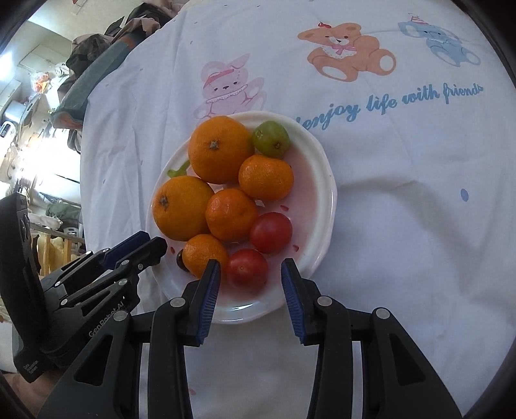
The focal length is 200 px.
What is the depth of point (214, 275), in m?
0.104
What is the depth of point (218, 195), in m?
0.154
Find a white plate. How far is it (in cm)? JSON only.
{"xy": [310, 204], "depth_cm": 14.1}
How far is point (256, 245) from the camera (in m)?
0.143
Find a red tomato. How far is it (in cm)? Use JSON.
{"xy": [271, 231], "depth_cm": 13.8}
